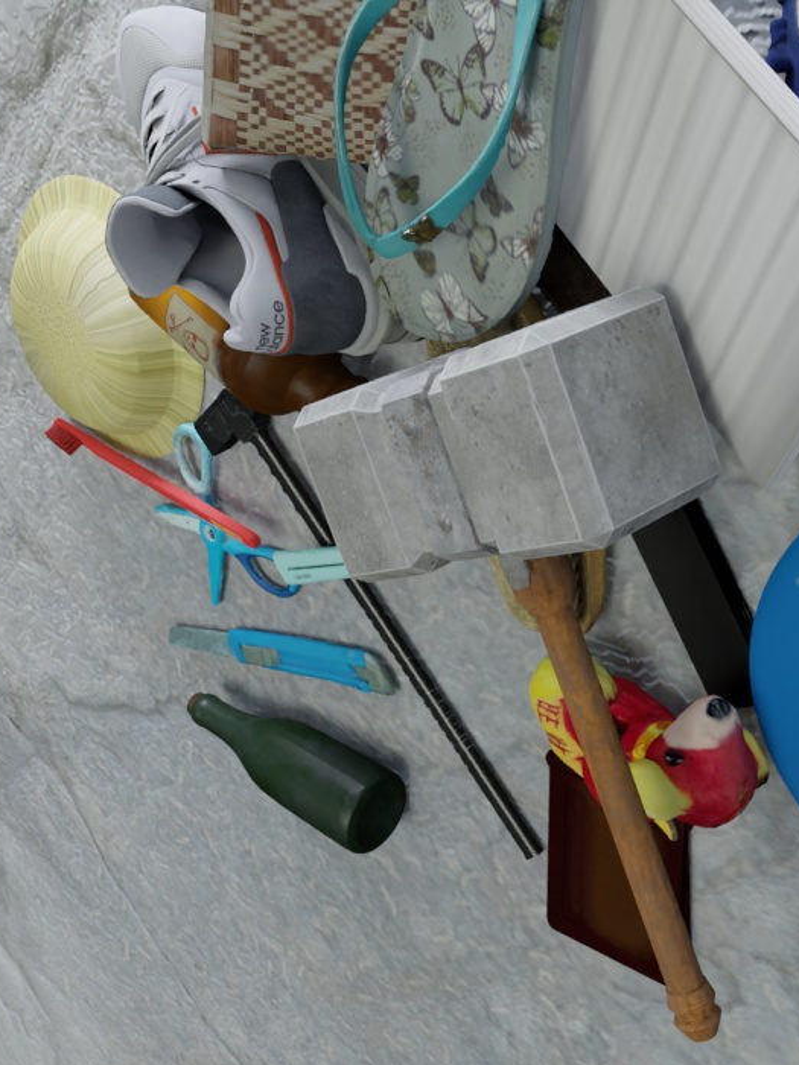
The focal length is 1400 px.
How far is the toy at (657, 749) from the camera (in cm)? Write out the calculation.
Edge pixels: (530, 676), (753, 797)
Physical size across the view ≈ 12.3 cm
Apparent size = √((753 - 530)² + (797 - 676)²) = 254 px
Depth = focal length × physical size / apparent size = 1400 × 12.3 / 254 = 67.8 cm
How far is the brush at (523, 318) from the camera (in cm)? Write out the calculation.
Edge pixels: (497, 327), (585, 632)
Physical size across the view ≈ 15.1 cm
Apparent size = √((585 - 497)² + (632 - 327)²) = 317 px
Depth = focal length × physical size / apparent size = 1400 × 15.1 / 317 = 66.7 cm
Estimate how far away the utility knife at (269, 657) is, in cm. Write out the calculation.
Edge pixels: (169, 629), (396, 682)
Physical size across the view ≈ 15.1 cm
Apparent size = √((396 - 169)² + (682 - 629)²) = 233 px
Depth = focal length × physical size / apparent size = 1400 × 15.1 / 233 = 90.7 cm
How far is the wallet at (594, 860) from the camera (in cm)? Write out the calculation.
Edge pixels: (546, 753), (660, 981)
Physical size across the view ≈ 13.8 cm
Apparent size = √((660 - 546)² + (981 - 753)²) = 255 px
Depth = focal length × physical size / apparent size = 1400 × 13.8 / 255 = 75.8 cm
